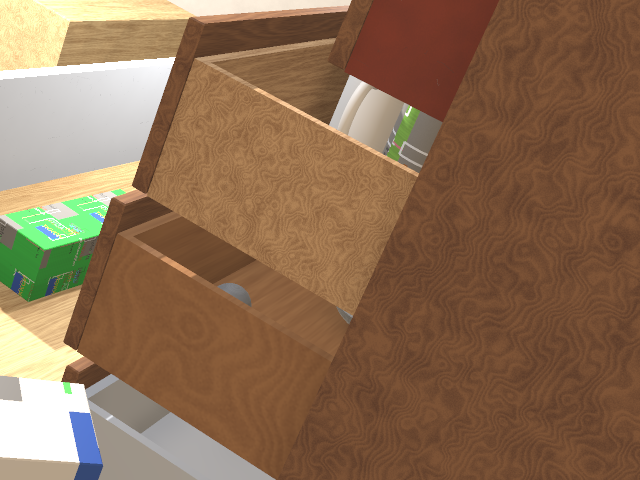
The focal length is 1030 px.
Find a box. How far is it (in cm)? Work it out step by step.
Location: (51, 245)
Endpoints: (55, 203), (73, 286)
Size in the image = sqrt((73 - 55)^2 + (286 - 203)^2) = 85 px
Actual size: about 9.4 cm
Depth = focal length * actual size / size in the image = 1030 * 9.4 / 85 = 113.9 cm
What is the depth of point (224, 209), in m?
0.67
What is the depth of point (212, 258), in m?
0.88
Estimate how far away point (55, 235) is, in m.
1.07
